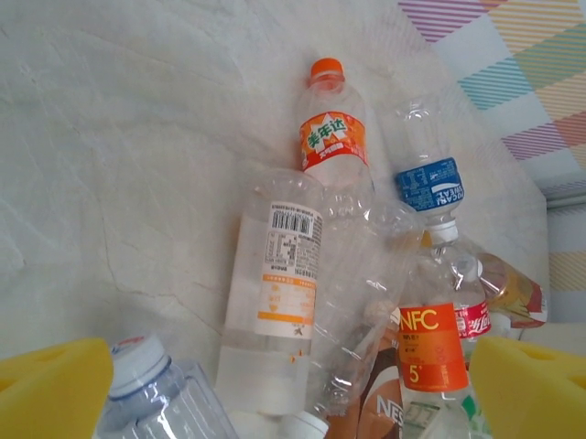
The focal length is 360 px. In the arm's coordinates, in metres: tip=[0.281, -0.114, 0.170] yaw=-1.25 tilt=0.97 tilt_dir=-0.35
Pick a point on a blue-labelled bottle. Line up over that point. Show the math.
Blue-labelled bottle: pixel (428, 184)
Spot straight below the gripper: (128, 336)
Error right in the image ~ 0.277 m
Error up in the image ~ 0.139 m
Image right, in the arm's axes = (cos(yaw), sin(yaw)) = (cos(-1.25), sin(-1.25)) = (0.315, -0.949)
Image up, in the arm's axes = (-sin(yaw), cos(yaw)) = (0.949, 0.315)
Move = error right * image right + error up * image up = 0.277 * (0.315, -0.949) + 0.139 * (0.949, 0.315) = (0.219, -0.219) m
New position = tip + move = (0.281, -0.114) + (0.219, -0.219) = (0.500, -0.333) m
Length of the move = sqrt(0.219**2 + (-0.219)**2) = 0.310 m
Lined up before the move (within 0.02 m)? 0.310 >= 0.02, so no
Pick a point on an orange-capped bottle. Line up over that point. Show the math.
Orange-capped bottle: pixel (331, 136)
Spot straight below the gripper: (128, 336)
Error right in the image ~ 0.131 m
Error up in the image ~ 0.145 m
Image right, in the arm's axes = (cos(yaw), sin(yaw)) = (cos(-1.25), sin(-1.25)) = (0.315, -0.949)
Image up, in the arm's axes = (-sin(yaw), cos(yaw)) = (0.949, 0.315)
Move = error right * image right + error up * image up = 0.131 * (0.315, -0.949) + 0.145 * (0.949, 0.315) = (0.179, -0.079) m
New position = tip + move = (0.281, -0.114) + (0.179, -0.079) = (0.460, -0.193) m
Length of the move = sqrt(0.179**2 + (-0.079)**2) = 0.196 m
Lined up before the move (within 0.02 m)? 0.196 >= 0.02, so no
